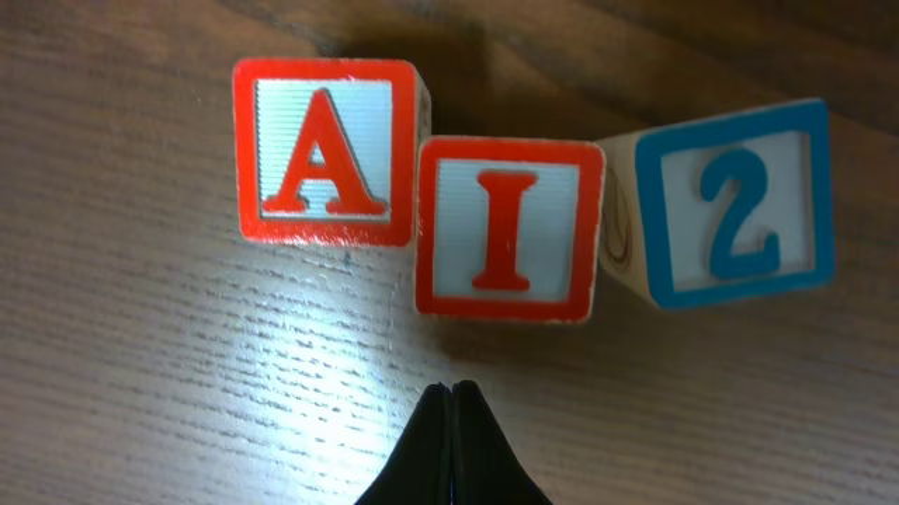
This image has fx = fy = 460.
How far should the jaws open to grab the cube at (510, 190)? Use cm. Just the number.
2.9
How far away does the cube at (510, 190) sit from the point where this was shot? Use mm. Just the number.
73
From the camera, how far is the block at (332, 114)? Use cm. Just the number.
7.2
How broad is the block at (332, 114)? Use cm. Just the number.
2.9
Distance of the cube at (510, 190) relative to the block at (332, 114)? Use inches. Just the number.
1.2
